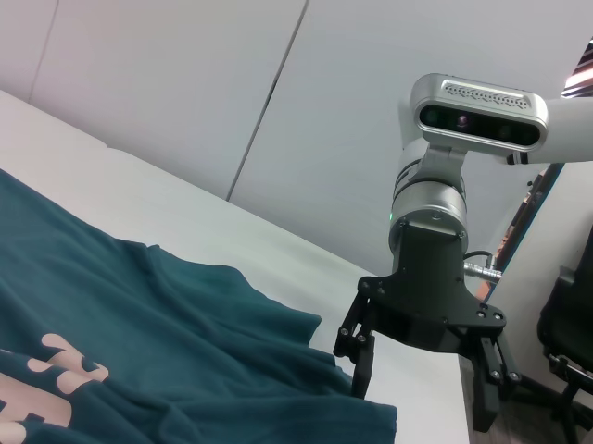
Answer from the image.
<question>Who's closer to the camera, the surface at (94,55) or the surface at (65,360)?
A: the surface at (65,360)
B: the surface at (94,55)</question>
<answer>A: the surface at (65,360)</answer>
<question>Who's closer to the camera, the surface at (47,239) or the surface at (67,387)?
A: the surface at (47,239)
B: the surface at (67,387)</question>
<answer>B: the surface at (67,387)</answer>
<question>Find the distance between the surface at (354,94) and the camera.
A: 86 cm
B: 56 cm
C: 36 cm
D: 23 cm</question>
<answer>A: 86 cm</answer>
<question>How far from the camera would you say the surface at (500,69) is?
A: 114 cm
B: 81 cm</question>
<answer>B: 81 cm</answer>
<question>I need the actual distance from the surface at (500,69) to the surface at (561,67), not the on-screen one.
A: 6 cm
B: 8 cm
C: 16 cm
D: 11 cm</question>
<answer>B: 8 cm</answer>
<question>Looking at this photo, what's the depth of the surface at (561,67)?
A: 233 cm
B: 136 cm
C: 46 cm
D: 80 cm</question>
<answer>D: 80 cm</answer>
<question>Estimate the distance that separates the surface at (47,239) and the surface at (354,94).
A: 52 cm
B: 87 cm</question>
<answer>A: 52 cm</answer>
